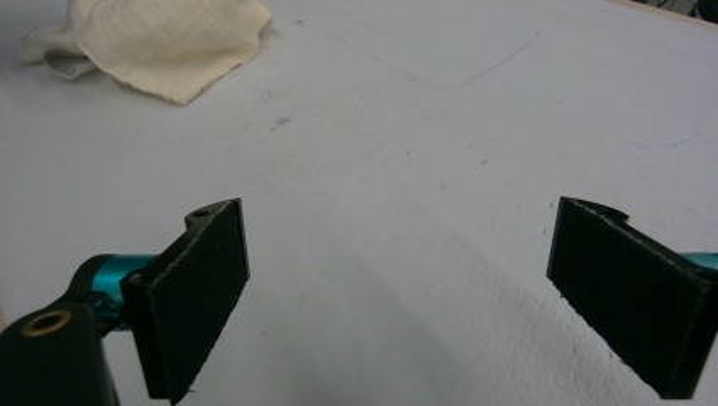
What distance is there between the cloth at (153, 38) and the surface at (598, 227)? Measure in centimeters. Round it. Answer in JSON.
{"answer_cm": 29}
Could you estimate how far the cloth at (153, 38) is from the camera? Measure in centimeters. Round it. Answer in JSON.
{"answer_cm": 25}
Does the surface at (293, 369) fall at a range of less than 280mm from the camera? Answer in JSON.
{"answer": true}
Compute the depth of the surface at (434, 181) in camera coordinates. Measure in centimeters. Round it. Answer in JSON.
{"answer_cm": 20}
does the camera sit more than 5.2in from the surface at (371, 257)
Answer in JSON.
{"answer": true}
